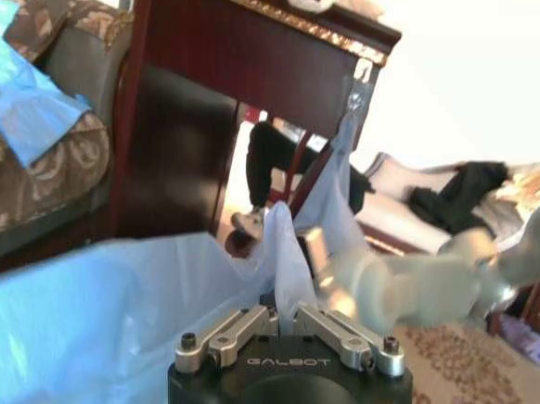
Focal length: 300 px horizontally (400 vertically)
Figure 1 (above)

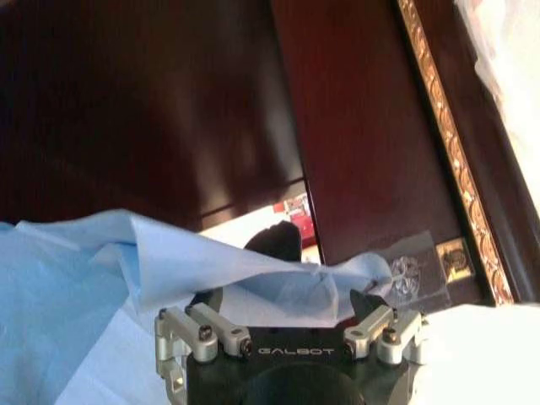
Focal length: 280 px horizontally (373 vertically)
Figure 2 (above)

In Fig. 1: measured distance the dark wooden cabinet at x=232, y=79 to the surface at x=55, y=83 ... 0.83 m
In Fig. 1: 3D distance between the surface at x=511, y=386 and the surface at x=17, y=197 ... 2.09 m
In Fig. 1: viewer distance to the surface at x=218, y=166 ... 1.41 m
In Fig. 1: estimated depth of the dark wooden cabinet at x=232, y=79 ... 0.56 m
